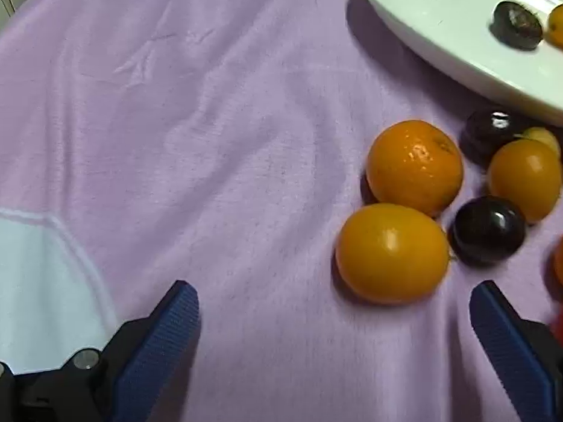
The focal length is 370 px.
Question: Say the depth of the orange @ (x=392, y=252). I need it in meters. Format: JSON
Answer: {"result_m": 0.117}

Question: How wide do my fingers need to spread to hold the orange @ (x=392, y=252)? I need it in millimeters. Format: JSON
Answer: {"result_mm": 40}

